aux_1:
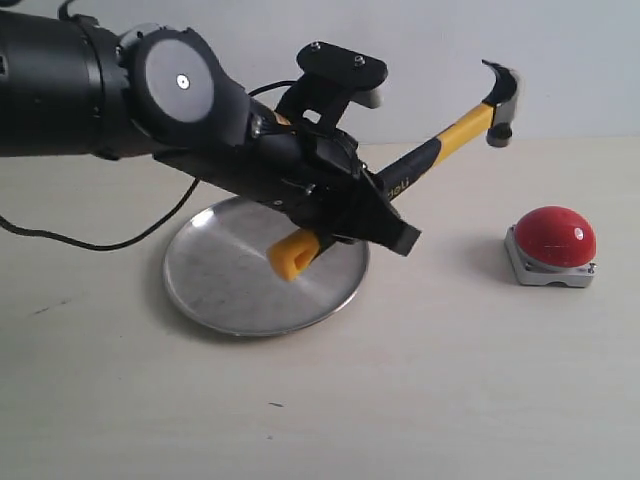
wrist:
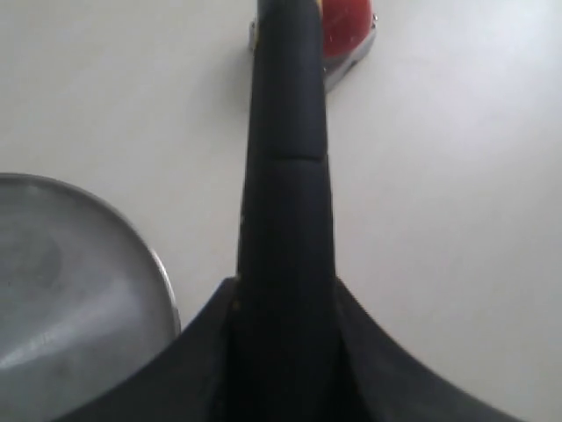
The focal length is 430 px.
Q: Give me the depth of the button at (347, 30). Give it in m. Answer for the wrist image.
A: The depth is 0.345 metres.
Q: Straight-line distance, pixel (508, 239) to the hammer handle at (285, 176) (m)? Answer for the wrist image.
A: Around 0.299 metres, point to point.
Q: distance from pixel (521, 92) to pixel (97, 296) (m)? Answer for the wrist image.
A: Around 0.388 metres, point to point.
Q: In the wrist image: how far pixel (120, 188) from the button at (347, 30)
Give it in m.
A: Best guess: 0.215 metres.
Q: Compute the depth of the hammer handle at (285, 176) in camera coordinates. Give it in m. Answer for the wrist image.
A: Maybe 0.094 metres.
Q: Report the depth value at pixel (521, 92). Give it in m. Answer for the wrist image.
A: Its depth is about 0.394 metres.
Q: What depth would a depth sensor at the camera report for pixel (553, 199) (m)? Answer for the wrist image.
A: Looks like 0.351 metres.
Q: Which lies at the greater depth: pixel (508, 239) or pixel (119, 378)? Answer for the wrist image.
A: The more distant is pixel (508, 239).
